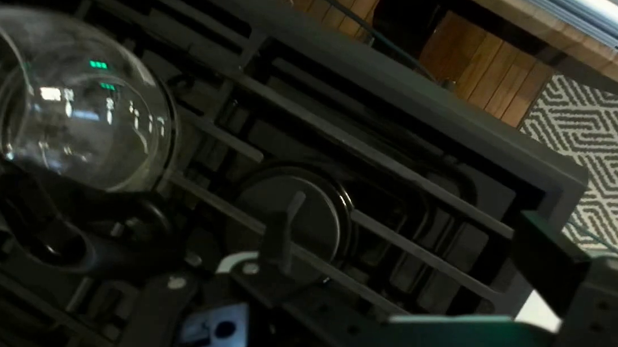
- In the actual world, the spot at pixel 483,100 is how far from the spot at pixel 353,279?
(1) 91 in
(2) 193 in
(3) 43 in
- 3
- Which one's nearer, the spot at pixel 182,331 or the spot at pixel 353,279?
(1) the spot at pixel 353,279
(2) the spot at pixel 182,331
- 2
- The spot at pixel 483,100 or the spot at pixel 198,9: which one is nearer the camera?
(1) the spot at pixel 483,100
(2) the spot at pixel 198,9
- 2
